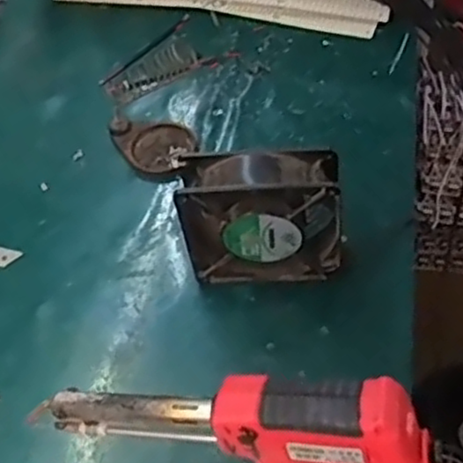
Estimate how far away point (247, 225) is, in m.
0.512
